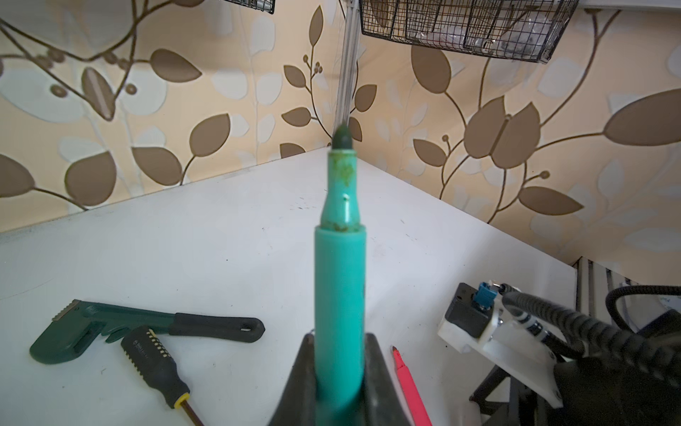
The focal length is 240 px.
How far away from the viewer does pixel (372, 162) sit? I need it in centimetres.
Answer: 82.0
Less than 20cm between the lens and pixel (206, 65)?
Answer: No.
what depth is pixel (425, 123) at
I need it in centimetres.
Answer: 65.9
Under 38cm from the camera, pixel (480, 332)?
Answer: Yes.
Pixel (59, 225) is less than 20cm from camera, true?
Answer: No.
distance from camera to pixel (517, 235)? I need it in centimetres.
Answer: 59.0
